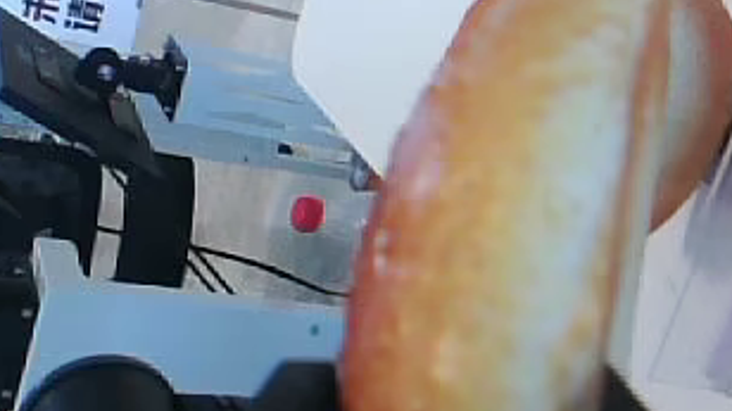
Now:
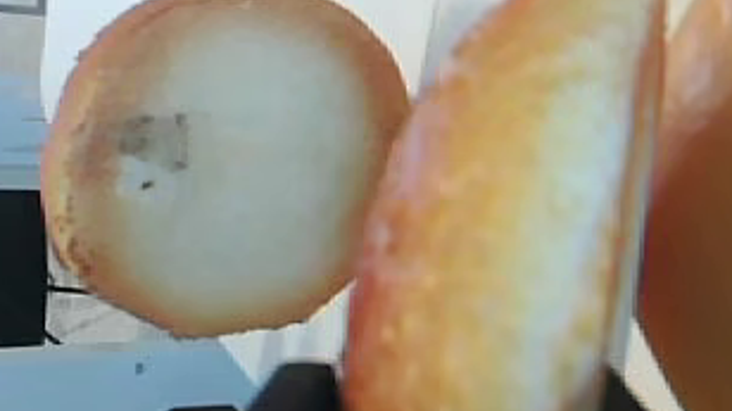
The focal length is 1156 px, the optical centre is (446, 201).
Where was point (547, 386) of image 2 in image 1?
moved
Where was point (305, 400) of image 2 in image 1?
on the gripper
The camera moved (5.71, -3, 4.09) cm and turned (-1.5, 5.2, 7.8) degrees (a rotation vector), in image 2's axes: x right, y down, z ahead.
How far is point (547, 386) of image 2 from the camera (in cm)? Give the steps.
Match in image 1: it moved, so can't triangulate
Depth ≈ 9.7 cm
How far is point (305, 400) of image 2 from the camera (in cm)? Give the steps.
Match in image 1: it moves with the camera, so can't triangulate
Depth ≈ 10.7 cm
